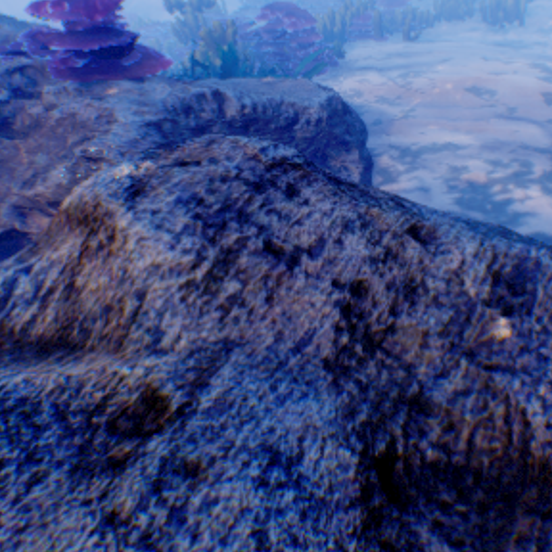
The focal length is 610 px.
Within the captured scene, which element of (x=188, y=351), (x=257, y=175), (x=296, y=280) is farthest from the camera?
(x=257, y=175)

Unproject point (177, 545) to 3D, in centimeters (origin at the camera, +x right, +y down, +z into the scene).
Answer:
(-18, 50, 134)

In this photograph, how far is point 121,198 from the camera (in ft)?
6.09

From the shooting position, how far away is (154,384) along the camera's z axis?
1619mm

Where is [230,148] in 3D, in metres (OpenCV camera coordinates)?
(-0.15, -0.44, 2.04)

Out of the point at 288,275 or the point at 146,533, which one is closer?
the point at 146,533

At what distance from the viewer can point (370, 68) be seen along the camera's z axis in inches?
368

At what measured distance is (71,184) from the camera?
13.4 feet

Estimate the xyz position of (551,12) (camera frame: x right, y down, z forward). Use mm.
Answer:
(7451, -7091, 14991)

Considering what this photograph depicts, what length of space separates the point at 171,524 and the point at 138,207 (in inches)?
33.0

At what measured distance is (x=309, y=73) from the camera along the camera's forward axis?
891 cm

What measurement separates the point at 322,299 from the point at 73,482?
74 centimetres

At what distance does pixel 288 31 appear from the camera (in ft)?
31.9

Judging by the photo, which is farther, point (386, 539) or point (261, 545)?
point (386, 539)

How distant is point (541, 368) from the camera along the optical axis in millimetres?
1712

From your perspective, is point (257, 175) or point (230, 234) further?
point (257, 175)

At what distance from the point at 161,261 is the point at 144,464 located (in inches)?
21.0

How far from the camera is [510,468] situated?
1.60 m

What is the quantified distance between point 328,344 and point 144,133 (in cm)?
285

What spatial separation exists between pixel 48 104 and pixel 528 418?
4.16m

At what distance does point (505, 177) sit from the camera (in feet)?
18.8

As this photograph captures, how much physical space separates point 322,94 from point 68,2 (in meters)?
2.32

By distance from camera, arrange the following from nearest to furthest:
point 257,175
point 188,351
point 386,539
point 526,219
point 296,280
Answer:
point 386,539 < point 188,351 < point 296,280 < point 257,175 < point 526,219
